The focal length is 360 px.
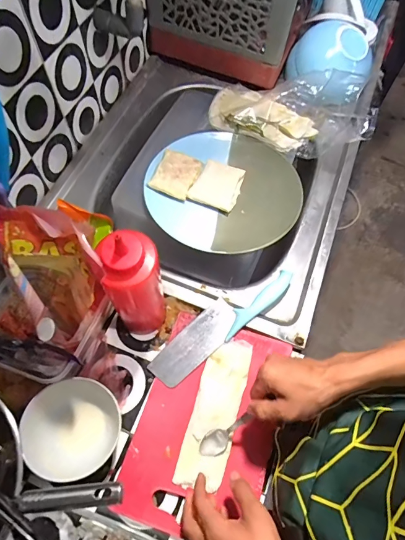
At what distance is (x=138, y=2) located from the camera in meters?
0.524

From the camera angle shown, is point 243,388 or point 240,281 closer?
point 243,388

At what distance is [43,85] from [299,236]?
473 mm

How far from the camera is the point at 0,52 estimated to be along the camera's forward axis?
1.448 feet

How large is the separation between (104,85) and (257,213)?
381 mm

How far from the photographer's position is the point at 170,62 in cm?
76.5

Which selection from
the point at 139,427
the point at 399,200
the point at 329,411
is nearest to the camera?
the point at 329,411

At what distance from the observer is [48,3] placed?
0.478 metres

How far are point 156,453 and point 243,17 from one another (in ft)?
2.409

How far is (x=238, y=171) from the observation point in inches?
24.31

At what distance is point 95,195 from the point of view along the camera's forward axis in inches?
25.97

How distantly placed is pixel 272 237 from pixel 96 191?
335 millimetres

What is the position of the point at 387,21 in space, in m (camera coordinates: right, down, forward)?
(0.453, -0.607, 0.870)

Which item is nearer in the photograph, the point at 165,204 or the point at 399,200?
the point at 165,204

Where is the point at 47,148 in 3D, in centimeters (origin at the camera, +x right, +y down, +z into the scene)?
(-26.0, -20.3, 59.7)

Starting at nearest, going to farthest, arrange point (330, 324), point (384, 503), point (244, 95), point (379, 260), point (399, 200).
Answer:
point (384, 503), point (244, 95), point (330, 324), point (379, 260), point (399, 200)

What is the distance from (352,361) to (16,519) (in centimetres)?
38.4

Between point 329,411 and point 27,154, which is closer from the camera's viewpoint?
point 329,411

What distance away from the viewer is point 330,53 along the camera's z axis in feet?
2.299

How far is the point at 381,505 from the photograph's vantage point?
0.306 metres

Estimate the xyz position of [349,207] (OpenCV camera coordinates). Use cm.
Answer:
(67.3, -28.8, 163.1)

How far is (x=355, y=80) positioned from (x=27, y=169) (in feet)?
1.822

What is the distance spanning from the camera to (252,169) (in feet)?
2.077
